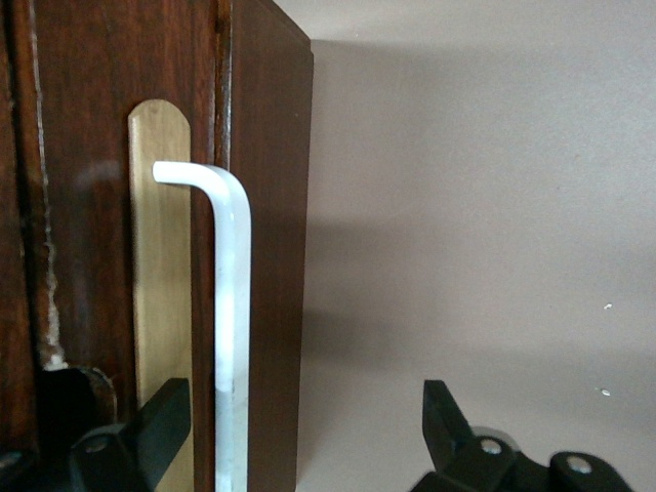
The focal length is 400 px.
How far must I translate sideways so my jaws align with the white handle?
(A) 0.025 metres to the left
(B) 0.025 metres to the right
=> A
